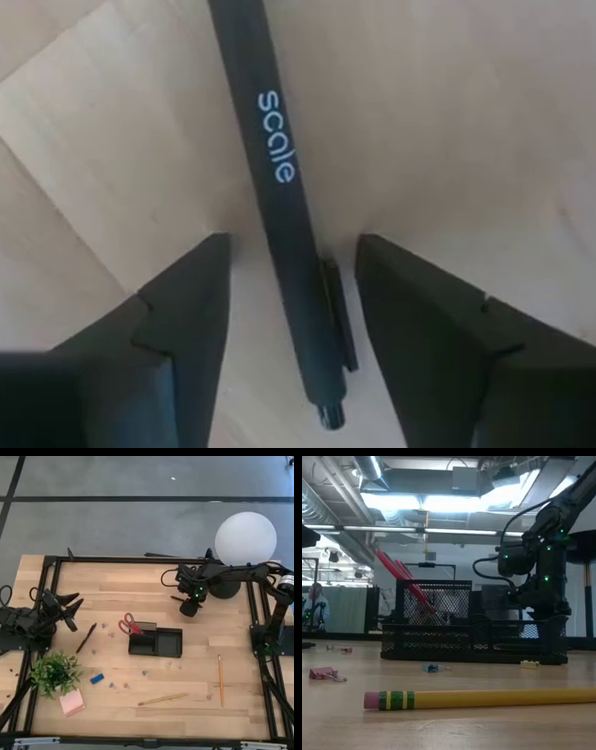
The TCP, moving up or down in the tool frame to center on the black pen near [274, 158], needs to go 1.2 inches up.
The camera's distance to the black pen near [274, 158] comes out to 3.4 inches.
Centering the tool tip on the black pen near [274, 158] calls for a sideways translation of 0.2 inches to the left.
